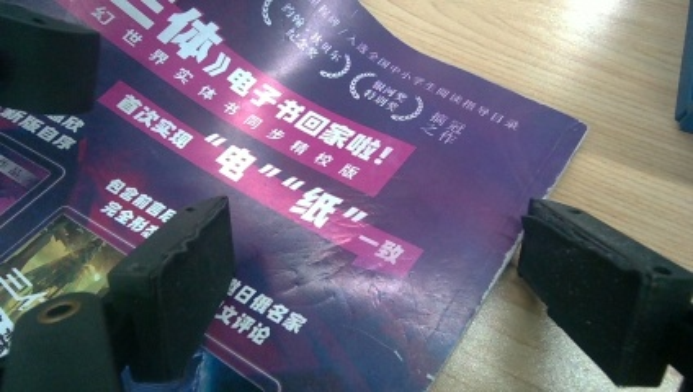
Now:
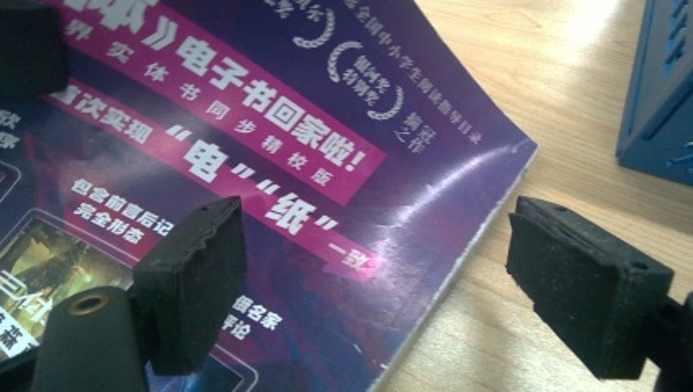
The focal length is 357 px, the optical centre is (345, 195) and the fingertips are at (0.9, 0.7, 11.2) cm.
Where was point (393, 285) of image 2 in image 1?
[434, 280]
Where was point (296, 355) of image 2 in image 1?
[326, 363]
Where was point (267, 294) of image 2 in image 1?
[289, 292]
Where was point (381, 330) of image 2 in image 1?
[424, 334]
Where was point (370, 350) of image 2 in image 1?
[413, 357]
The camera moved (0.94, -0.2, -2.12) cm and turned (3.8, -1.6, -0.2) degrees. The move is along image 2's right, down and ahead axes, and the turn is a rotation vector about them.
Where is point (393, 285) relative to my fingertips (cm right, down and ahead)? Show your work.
Match in image 1: (434, 280)
Lens distortion: small
Without the rotation = (434, 280) rotated by (-3.8, 1.6, 0.2) degrees = (446, 307)
Parallax in x = 446 - 393 = 53 px
Pixels from centre = 446 - 345 = 101 px
Depth = (focal length · move right - pixels from centre · move ahead) / parallax = (357 · 0.94 - 101 · (-2.12)) / 53 = (335.58 - (-214.12)) / 53 = 549.7 / 53 = 10.4 cm
Right of the camera = (x - centre x) · depth / focal length = (393 - 345) · 10.4 / 357 = 1.4 cm
Down from the camera = (y - centre y) · depth / focal length = (285 - 195) · 10.4 / 357 = 2.6 cm
Offset = (right, down, depth) - fingertips = (1.4, 2.6, 10.4) - (0.9, 0.7, 11.2) = (0.5, 1.9, -0.8) cm
Would the fingertips close on that exact spot? maybe
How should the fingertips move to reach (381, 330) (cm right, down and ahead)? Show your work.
Match in image 1: (424, 334)
Lens distortion: small
Without the rotation = (424, 334) rotated by (-3.8, 1.6, 0.2) degrees = (436, 363)
Parallax in x = 436 - 381 = 55 px
Pixels from centre = 436 - 345 = 91 px
Depth = (focal length · move right - pixels from centre · move ahead) / parallax = (357 · 0.94 - 91 · (-2.12)) / 55 = (335.58 - (-192.92)) / 55 = 528.5 / 55 = 9.6 cm
Right of the camera = (x - centre x) · depth / focal length = (381 - 345) · 9.6 / 357 = 1.0 cm
Down from the camera = (y - centre y) · depth / focal length = (330 - 195) · 9.6 / 357 = 3.6 cm
Offset = (right, down, depth) - fingertips = (1.0, 3.6, 9.6) - (0.9, 0.7, 11.2) = (0.1, 2.9, -1.6) cm
Would the fingertips close on that exact spot? no
